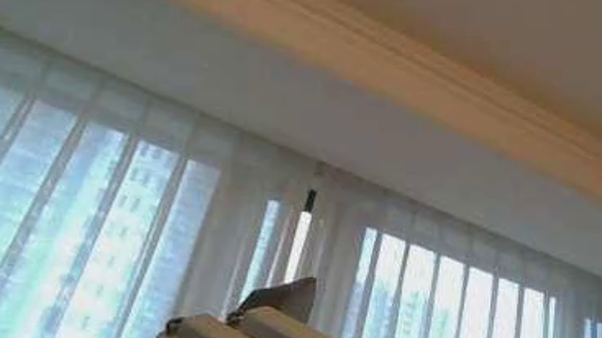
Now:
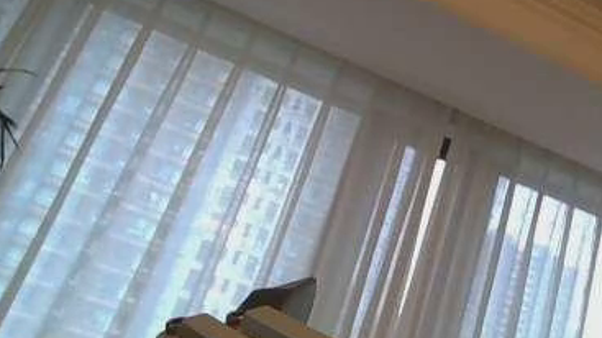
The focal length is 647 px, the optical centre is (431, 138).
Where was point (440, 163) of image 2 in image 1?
[305, 215]
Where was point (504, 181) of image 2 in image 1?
[371, 232]
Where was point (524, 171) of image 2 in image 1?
[391, 222]
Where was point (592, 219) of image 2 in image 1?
[459, 265]
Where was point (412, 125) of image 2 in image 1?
[276, 178]
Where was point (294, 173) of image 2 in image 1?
[146, 231]
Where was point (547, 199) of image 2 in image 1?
[414, 247]
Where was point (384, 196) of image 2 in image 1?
[246, 252]
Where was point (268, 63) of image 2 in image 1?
[117, 117]
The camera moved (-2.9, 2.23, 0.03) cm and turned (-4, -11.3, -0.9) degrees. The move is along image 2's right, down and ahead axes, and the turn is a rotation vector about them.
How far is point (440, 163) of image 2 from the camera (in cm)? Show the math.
Match in image 1: (305, 215)
Lens distortion: small
With the camera's turn undone = (305, 215) rotated by (4, 11.3, 0.9) degrees = (434, 167)
Parallax in x = 434 - 440 = -6 px, too small to triangulate
Estimated depth: about 292.6 cm
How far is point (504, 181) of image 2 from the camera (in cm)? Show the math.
Match in image 1: (371, 232)
Lens distortion: small
With the camera's turn undone = (371, 232) rotated by (4, 11.3, 0.9) degrees = (498, 186)
Parallax in x = 498 - 504 = -6 px, too small to triangulate
Estimated depth: about 303.0 cm
